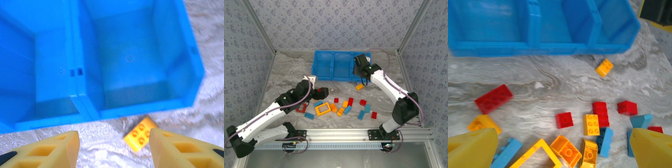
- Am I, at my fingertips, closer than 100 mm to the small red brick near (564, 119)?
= no
